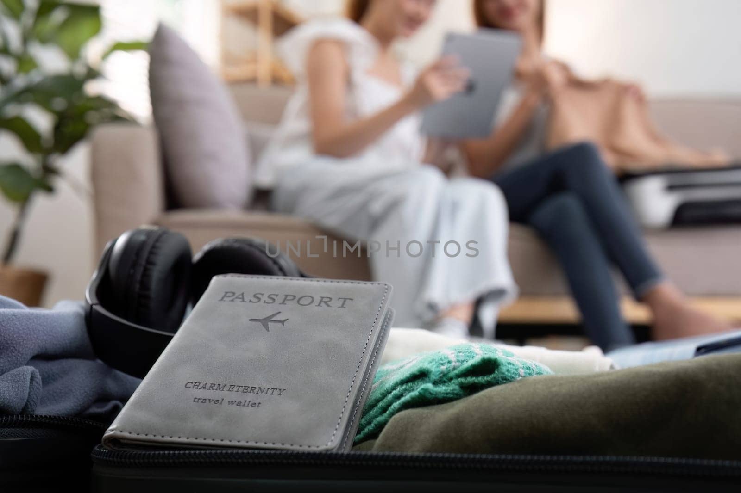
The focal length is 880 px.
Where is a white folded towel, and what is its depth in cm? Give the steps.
Pixel: (530, 352)
Opposite edges: (387, 341), (612, 363)
Size in the image = √((612 − 387)² + (363 − 341)²) = 226 px
True size ≈ 15.6 cm
Depth = focal length × true size ÷ size in the image = 880 × 15.6 ÷ 226 = 60.7 cm
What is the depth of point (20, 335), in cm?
53.8
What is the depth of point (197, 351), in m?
0.530
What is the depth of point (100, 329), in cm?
57.8
